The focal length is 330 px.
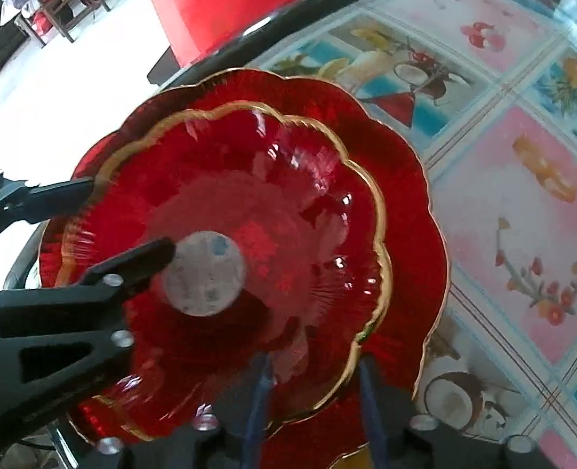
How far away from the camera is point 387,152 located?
133 millimetres

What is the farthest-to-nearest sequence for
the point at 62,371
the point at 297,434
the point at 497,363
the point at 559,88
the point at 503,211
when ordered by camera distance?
the point at 559,88
the point at 503,211
the point at 497,363
the point at 297,434
the point at 62,371

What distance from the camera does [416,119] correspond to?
7.25 inches

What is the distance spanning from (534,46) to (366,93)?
0.595 feet

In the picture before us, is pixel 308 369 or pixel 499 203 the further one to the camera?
pixel 499 203

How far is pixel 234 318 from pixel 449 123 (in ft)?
0.556

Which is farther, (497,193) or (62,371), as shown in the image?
(497,193)

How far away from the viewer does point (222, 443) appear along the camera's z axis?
0.228 ft

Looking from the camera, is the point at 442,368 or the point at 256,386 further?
the point at 442,368

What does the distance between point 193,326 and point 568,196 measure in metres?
0.233

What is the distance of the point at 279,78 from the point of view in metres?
0.154

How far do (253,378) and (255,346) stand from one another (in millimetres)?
57

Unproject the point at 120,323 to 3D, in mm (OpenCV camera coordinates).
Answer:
(-61, 30, 104)

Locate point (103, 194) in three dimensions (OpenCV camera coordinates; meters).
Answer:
(-0.103, -0.025, 0.163)

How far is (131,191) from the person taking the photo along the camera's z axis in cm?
16.8

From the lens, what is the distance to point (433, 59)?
199mm

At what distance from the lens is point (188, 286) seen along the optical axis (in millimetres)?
156

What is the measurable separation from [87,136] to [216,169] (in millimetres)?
1524

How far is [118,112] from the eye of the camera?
1.304 m

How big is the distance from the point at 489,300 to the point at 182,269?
0.157 meters

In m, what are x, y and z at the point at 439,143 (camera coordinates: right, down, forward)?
(0.088, -0.056, 0.176)

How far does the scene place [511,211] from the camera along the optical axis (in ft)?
0.508

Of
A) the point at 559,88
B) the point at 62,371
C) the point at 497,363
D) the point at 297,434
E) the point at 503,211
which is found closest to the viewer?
the point at 62,371
